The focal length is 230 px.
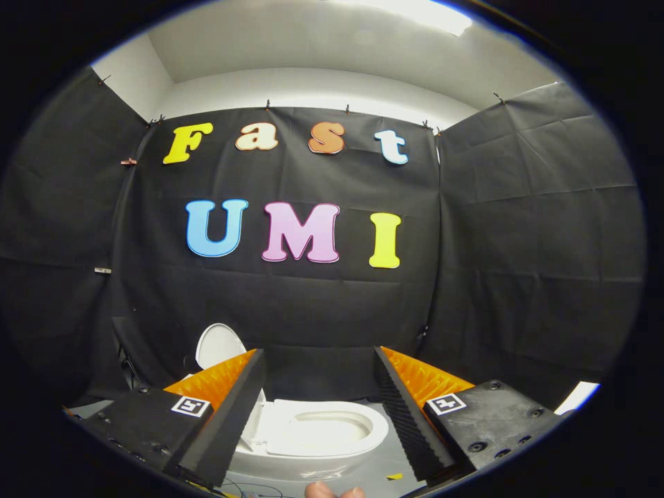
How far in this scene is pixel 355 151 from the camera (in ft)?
3.777

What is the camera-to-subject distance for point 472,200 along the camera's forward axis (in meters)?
1.002

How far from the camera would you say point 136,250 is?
836 mm

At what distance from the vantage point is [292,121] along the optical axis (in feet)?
3.682

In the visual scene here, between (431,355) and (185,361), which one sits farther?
(431,355)

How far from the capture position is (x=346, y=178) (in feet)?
3.647

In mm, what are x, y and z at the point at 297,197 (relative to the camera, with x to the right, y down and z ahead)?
(-164, -283, 1046)

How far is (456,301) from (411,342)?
0.352 metres

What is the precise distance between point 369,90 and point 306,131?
0.849 meters

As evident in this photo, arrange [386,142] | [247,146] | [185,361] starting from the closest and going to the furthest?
[185,361], [247,146], [386,142]

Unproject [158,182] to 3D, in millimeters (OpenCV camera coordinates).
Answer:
(-928, -427, 915)

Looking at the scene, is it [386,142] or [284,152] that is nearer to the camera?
[284,152]

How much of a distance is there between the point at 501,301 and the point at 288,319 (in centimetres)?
95.9

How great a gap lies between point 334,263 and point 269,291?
32.8 cm

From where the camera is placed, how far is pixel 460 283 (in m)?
1.011

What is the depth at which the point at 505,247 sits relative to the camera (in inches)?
31.04

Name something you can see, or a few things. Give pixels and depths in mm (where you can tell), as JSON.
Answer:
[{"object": "small yellow scrap", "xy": [393, 476]}, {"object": "black cloth wall", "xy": [317, 310], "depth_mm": 983}]

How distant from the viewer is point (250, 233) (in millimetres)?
977
